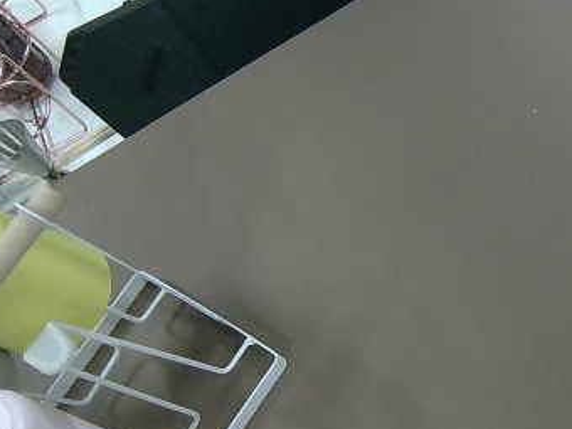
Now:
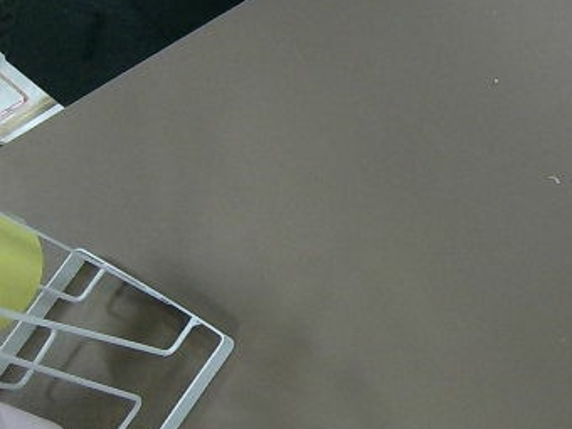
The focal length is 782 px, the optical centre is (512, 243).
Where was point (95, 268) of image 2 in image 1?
[156, 289]
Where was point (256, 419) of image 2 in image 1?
out of view
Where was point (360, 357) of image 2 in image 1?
[407, 376]
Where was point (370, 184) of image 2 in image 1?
[416, 210]
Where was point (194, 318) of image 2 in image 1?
[249, 338]
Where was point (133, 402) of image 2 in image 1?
[192, 418]
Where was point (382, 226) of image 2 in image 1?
[427, 250]
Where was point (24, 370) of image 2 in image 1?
[91, 386]
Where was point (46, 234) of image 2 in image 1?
[115, 257]
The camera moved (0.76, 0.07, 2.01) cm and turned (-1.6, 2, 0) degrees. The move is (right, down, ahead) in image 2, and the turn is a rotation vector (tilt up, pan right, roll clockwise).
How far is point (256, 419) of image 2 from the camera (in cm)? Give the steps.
In image 1: out of view, so can't triangulate
Estimated depth ≈ 46.7 cm
